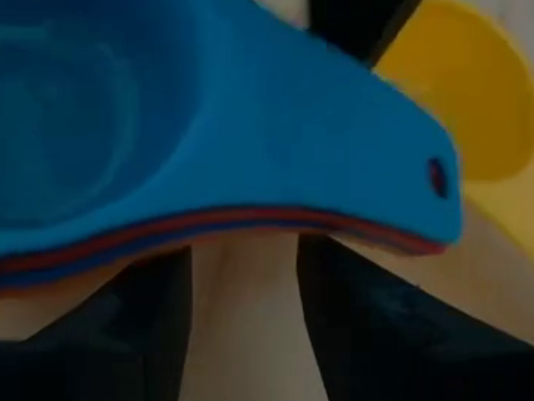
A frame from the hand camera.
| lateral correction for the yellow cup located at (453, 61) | right |
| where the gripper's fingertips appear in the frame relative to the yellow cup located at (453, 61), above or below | below |
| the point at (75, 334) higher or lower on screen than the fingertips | lower |
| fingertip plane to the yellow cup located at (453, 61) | 0.07 m |
